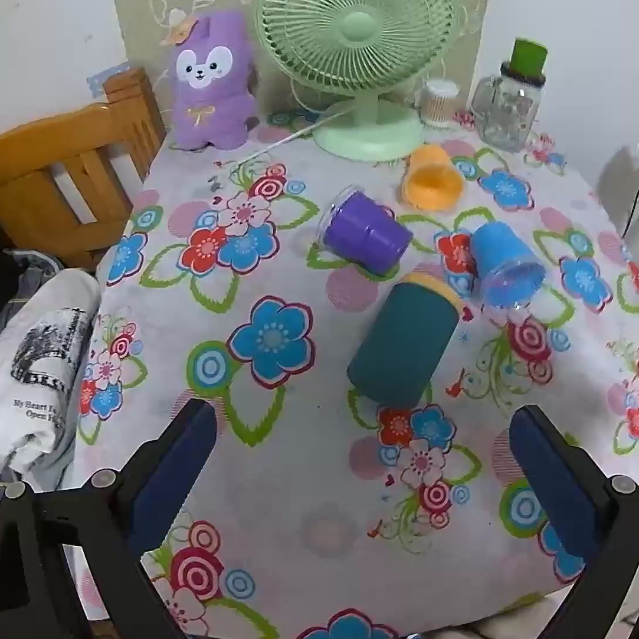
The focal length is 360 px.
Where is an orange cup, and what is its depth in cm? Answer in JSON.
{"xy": [431, 177], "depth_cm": 42.7}
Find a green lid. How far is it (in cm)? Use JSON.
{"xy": [529, 58], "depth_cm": 40.2}
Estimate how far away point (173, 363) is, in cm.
32.4
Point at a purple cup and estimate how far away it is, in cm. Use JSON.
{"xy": [366, 236], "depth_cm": 35.0}
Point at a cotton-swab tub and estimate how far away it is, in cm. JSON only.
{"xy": [440, 104], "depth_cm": 52.1}
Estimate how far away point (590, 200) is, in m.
0.49
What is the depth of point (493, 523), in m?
0.25
